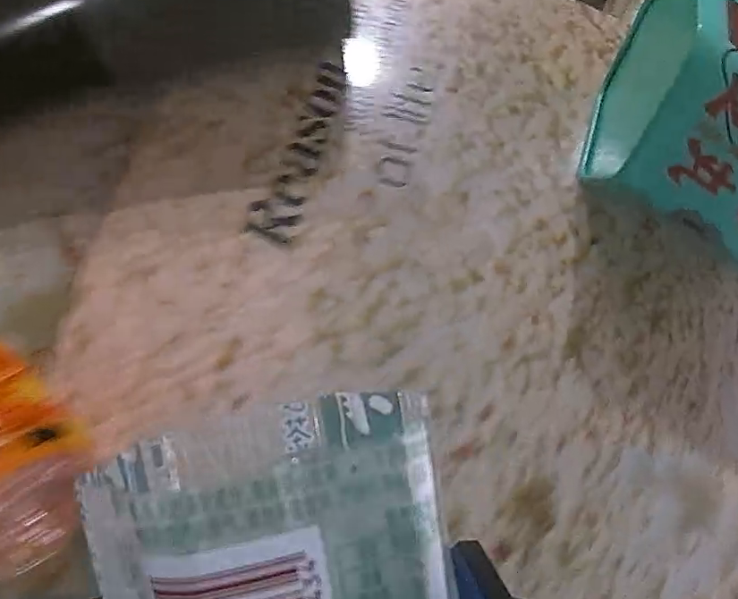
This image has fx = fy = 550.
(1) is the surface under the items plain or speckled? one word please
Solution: speckled
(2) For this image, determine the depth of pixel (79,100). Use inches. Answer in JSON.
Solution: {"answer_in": 8.1}
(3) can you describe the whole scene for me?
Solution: a few items sit on a mottled beige surface, including a greenish plastic packet with a white label at the bottom and a teal container with red markings at the top right. there's something dark and shiny at the top left, with dark lettering next to it that seems to start with 'reason'. a bit of something orange and yellow in clear wrapping shows at the left edge, and the picture is rather blurry.
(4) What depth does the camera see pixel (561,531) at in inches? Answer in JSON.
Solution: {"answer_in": 6.6}
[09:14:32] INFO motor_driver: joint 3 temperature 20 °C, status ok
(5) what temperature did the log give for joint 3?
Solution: 20 °c
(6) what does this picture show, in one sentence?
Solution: it's a blurry close-up of a green packet, a teal container and a few partly visible items on a mottled beige surface.
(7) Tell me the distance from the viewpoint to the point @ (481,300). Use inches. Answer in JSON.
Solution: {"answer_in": 7.4}
